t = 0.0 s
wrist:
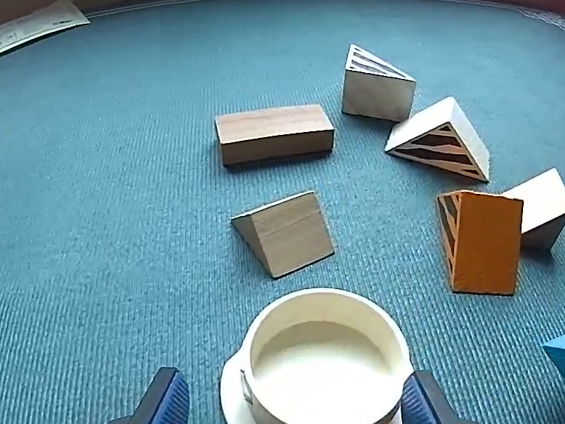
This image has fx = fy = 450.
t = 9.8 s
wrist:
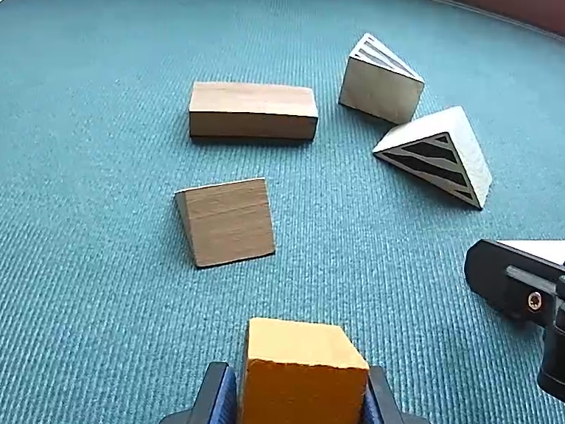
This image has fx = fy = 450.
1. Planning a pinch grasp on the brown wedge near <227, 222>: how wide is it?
3.1cm
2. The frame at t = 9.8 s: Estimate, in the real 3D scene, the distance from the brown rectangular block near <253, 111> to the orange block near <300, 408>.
13.9cm
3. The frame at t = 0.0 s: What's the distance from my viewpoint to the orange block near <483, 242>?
17.4cm
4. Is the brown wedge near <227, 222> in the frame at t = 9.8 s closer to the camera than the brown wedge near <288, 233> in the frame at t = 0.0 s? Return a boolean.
true
